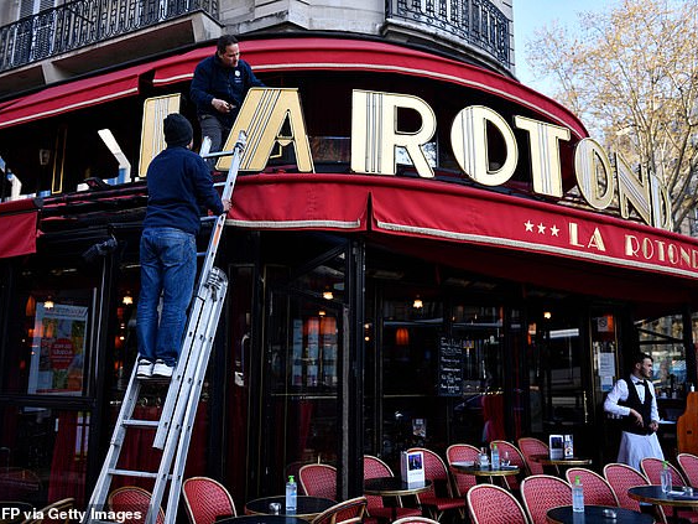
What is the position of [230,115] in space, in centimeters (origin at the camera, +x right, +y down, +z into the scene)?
(-123, -152, 654)

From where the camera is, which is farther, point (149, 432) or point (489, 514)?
point (149, 432)

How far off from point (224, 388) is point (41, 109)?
4.45 m

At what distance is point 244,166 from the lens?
589 cm

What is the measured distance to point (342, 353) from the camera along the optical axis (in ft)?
18.1

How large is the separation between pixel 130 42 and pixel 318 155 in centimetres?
429

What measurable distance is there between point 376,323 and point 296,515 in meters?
3.81

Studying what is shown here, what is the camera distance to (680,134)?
20.4 metres

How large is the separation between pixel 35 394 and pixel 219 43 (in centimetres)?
408

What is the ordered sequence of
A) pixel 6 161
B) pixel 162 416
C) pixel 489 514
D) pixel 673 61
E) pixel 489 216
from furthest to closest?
pixel 673 61 > pixel 6 161 > pixel 489 216 > pixel 489 514 > pixel 162 416

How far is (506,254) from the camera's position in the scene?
22.8ft

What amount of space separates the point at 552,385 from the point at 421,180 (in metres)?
5.81

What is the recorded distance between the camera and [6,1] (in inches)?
513

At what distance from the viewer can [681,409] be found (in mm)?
11157

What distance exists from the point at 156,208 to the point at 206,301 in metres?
0.75

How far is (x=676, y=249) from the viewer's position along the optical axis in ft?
24.1

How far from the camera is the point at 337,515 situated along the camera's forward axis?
470cm

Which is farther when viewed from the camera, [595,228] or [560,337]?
[560,337]

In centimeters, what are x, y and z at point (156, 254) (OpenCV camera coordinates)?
(-134, -5, 439)

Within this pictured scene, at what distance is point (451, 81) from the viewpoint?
7.91 meters

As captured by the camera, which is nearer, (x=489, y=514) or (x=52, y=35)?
(x=489, y=514)

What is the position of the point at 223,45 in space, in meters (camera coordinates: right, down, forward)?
(-1.19, -2.06, 5.98)

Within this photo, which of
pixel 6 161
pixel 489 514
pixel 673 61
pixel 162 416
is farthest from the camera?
pixel 673 61
